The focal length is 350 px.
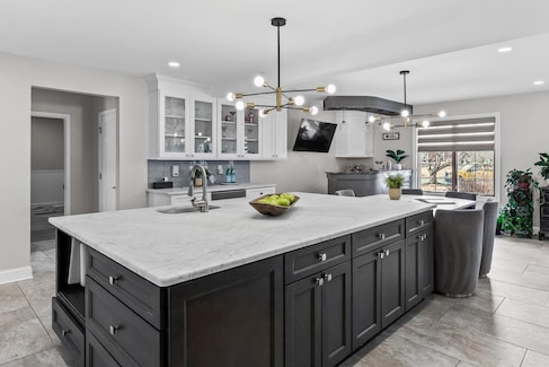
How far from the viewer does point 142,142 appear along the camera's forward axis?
487cm

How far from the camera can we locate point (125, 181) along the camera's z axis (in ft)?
15.5

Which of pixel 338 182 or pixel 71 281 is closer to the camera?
pixel 71 281

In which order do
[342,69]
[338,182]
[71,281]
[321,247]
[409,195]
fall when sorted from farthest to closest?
[338,182], [409,195], [342,69], [71,281], [321,247]

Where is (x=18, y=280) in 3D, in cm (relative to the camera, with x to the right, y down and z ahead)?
(-280, 105, 395)

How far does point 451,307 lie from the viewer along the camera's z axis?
3.02 meters

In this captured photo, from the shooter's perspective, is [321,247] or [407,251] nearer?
[321,247]

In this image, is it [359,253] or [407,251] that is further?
[407,251]

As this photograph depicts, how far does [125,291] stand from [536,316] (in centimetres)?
312

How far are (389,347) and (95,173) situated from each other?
538 cm

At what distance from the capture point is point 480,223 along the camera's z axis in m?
3.16

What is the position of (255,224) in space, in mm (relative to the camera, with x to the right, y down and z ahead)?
(-117, 249, 2196)

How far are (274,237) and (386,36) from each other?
2349 mm

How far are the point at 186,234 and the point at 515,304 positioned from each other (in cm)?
295

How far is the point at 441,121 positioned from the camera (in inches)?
277

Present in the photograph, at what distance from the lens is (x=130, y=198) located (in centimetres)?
479

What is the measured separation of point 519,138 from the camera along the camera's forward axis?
610cm

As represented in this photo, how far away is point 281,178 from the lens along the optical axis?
6583 mm

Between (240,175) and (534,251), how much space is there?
178 inches

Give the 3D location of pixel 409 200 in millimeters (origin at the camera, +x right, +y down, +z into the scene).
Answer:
(1636, 198, 4199)

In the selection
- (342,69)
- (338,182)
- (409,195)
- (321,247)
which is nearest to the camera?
(321,247)

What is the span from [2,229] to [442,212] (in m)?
4.54

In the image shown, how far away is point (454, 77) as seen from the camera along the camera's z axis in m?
4.91
